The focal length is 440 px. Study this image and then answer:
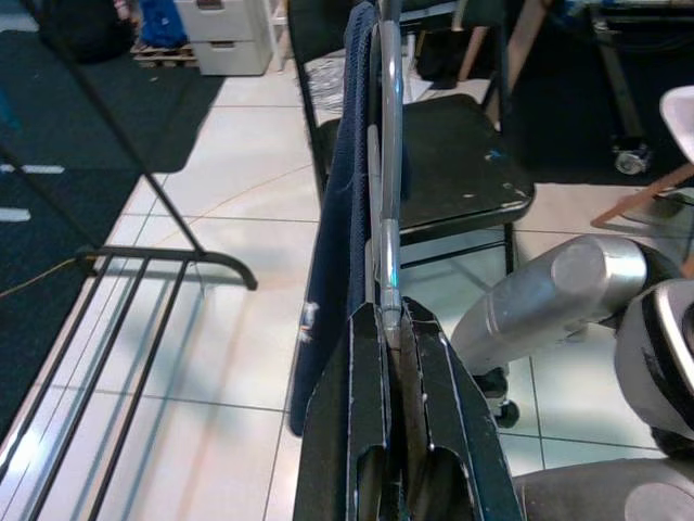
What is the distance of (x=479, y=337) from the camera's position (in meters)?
0.562

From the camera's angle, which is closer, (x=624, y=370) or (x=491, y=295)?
(x=624, y=370)

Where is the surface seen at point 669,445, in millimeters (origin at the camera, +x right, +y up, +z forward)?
(235, -137, 325)

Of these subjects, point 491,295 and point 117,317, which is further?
point 117,317

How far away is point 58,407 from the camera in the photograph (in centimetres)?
98.0

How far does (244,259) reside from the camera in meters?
1.142

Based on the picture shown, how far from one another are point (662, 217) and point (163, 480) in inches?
55.38

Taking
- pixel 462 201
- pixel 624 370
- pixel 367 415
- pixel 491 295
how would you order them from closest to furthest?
pixel 367 415 < pixel 624 370 < pixel 491 295 < pixel 462 201

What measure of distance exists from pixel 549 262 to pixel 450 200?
391mm

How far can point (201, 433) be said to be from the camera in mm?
922

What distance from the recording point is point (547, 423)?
92.0cm

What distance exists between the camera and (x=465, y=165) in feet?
2.845

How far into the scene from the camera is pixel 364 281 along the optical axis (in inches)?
4.83

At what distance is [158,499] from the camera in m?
0.861

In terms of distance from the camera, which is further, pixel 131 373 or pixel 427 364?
pixel 131 373

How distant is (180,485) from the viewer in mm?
872

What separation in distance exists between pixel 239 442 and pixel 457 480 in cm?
94.7

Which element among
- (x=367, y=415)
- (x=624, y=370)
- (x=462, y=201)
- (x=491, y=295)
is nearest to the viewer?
(x=367, y=415)

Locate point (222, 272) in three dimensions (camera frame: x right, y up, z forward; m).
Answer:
(-0.329, -0.033, 1.136)

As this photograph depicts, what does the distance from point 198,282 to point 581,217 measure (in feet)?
3.500

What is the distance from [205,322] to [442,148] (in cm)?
67.9

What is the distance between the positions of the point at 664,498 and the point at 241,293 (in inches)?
36.97

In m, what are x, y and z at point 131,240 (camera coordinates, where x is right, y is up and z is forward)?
(-0.599, 0.054, 1.206)
